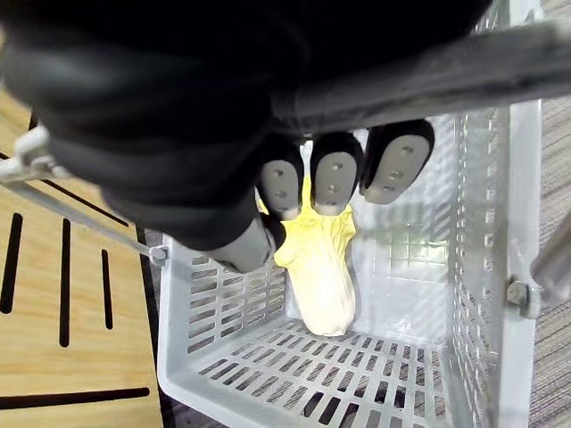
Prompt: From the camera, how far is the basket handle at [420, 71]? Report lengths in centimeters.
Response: 5.0

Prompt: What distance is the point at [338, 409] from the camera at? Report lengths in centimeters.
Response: 20.4

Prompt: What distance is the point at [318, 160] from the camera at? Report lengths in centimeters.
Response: 8.7

